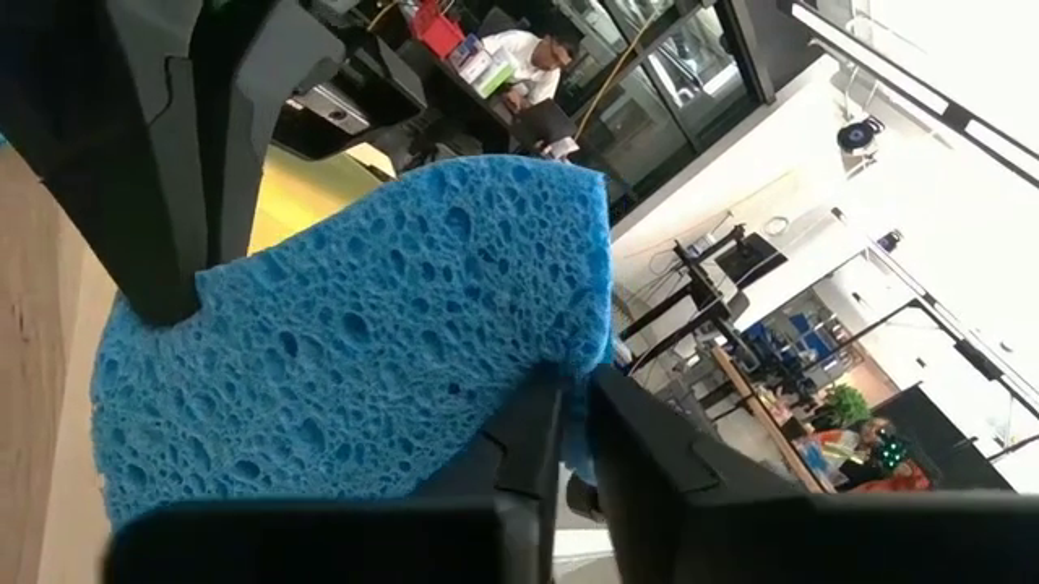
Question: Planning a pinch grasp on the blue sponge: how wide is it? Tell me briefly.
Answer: I'd estimate 5.4 centimeters.

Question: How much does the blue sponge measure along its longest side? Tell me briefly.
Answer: About 11.0 centimeters.

